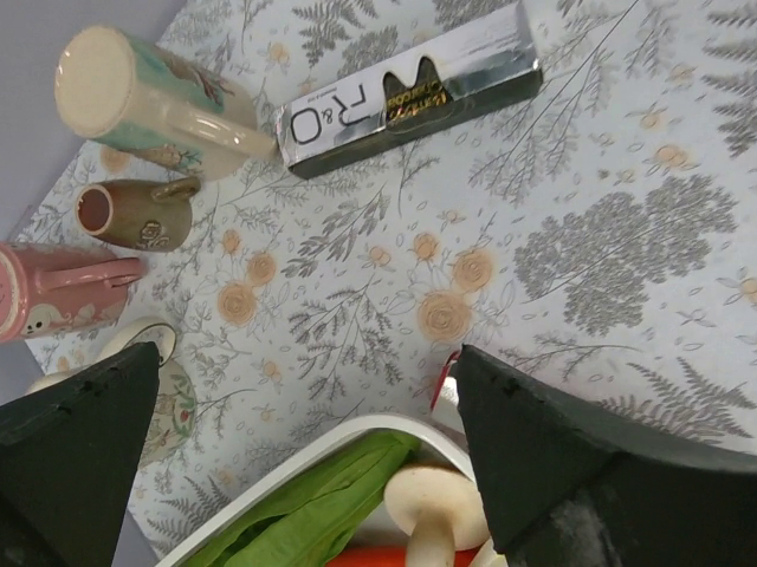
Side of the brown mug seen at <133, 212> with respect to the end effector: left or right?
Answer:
Left
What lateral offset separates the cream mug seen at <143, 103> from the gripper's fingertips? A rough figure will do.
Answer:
Left by 11 centimeters
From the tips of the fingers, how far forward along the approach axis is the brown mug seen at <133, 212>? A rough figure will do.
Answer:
23 centimeters
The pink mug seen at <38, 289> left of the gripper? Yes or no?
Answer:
Yes
